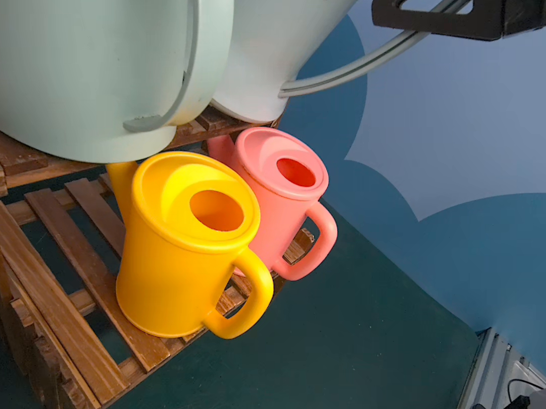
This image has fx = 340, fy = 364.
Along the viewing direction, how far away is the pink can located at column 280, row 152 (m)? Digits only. 0.31
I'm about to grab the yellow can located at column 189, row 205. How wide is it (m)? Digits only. 0.09
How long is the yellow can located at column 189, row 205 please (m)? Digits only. 0.14
